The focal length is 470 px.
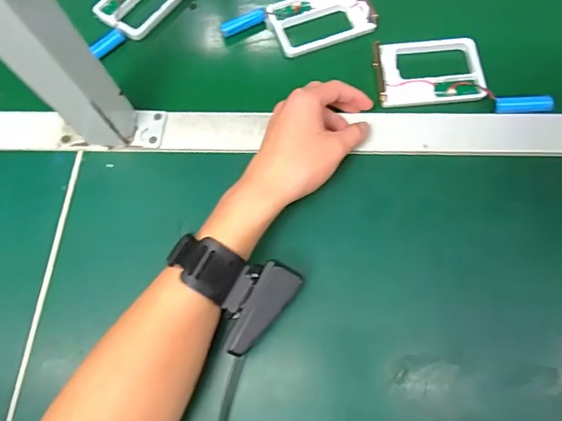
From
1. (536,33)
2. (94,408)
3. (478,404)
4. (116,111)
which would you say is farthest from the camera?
(536,33)

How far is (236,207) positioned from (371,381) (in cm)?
16.4

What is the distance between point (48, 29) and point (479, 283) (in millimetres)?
362

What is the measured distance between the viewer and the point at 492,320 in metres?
0.36

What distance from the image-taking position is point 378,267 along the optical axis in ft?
1.23

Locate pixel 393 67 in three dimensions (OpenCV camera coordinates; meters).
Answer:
(0.110, -0.139, 0.435)

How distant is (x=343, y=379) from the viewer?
36.3cm

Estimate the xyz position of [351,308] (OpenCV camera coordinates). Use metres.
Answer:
(0.055, 0.074, 0.373)

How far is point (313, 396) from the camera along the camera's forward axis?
36.0cm

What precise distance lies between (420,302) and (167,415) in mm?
195

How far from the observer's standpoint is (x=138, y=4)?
1.642 feet

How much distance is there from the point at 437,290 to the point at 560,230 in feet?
0.36

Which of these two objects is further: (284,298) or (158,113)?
(158,113)

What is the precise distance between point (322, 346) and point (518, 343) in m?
0.14

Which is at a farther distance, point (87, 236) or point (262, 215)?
point (87, 236)

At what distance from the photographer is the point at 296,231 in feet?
1.25

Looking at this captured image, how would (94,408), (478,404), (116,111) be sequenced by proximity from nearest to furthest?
(94,408)
(478,404)
(116,111)

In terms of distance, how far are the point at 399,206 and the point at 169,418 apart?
0.22 metres

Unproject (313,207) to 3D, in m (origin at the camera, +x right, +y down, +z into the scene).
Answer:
(0.027, -0.003, 0.381)

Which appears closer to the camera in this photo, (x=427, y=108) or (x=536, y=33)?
(x=427, y=108)

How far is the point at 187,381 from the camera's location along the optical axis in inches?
12.88

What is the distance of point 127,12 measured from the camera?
49.3 cm

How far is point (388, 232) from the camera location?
376 mm
